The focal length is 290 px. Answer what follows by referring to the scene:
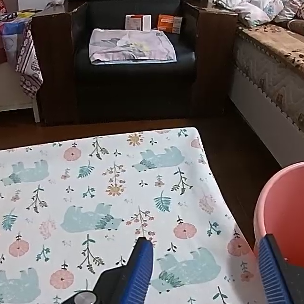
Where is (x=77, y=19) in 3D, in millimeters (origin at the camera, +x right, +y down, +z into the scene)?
(-358, -599, 1224)

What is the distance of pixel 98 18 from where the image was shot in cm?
148.0

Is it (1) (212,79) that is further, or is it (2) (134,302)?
(1) (212,79)

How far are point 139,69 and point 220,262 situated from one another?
3.458ft

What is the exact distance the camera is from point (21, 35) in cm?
113.0

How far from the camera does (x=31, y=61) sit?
1163mm

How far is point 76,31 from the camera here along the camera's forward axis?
1219 millimetres

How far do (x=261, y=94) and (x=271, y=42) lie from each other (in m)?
0.209

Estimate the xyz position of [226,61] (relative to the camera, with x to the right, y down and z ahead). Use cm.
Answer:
(32.7, -42.0, 127.4)

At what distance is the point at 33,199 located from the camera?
32.0cm

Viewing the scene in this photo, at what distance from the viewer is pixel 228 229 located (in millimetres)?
274

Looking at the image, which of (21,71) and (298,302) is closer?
(298,302)

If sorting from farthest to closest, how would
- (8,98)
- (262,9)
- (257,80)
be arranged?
(8,98), (262,9), (257,80)

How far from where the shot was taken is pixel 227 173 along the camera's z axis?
110.6 cm

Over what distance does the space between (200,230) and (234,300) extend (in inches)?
3.24

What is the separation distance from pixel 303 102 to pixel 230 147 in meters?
0.471

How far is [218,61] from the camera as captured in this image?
1.268 m

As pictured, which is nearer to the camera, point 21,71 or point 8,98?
point 21,71

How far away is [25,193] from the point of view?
32.7cm

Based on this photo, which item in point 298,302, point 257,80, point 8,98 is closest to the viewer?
point 298,302

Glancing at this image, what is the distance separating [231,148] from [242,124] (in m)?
0.237

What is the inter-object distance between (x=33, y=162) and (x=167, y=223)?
198 mm

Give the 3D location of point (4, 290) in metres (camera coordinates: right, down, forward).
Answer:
(-0.142, 0.122, 0.224)
